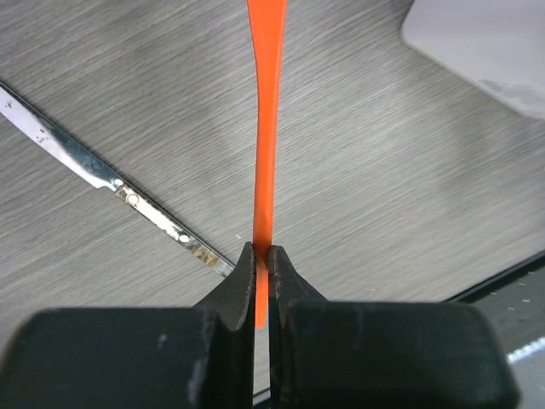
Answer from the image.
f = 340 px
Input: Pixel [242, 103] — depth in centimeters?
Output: 22.8
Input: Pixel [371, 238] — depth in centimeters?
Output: 29.4
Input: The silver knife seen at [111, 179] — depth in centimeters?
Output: 22.9
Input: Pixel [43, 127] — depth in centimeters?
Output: 20.8
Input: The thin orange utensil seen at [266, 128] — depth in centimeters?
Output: 12.2
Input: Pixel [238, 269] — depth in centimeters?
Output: 10.7
